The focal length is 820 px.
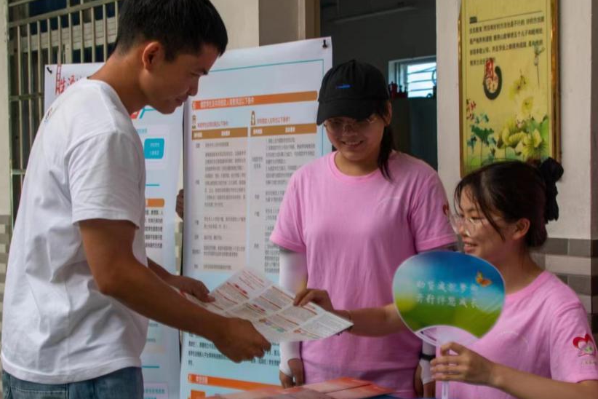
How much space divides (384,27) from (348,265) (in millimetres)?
6420

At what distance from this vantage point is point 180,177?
140 inches

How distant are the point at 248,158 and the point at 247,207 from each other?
168 mm

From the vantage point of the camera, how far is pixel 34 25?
4.52m

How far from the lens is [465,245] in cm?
170

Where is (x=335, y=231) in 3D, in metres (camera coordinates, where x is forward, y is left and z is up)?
(2.09, -0.09, -0.08)

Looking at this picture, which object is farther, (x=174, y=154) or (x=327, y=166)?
(x=174, y=154)

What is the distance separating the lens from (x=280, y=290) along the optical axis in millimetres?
1787

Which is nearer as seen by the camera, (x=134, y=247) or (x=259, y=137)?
(x=134, y=247)

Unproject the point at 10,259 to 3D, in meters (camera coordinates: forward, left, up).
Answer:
(1.61, 0.57, -0.12)

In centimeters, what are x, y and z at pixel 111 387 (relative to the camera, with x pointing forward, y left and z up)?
(149, 34, -34)

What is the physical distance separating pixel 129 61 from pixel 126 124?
0.59ft

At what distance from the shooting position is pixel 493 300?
1.49 m

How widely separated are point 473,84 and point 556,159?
0.37m

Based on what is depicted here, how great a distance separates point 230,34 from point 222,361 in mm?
1361

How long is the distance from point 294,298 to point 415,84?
624cm

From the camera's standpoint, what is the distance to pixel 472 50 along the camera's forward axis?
2577 millimetres

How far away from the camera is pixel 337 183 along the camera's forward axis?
2.14 meters

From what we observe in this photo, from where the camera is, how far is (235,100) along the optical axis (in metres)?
2.80

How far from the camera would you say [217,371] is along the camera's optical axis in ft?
9.28

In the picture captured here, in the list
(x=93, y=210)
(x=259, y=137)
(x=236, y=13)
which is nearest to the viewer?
(x=93, y=210)

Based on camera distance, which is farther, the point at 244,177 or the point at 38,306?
the point at 244,177

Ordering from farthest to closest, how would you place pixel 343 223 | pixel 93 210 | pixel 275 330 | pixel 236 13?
pixel 236 13 → pixel 343 223 → pixel 275 330 → pixel 93 210
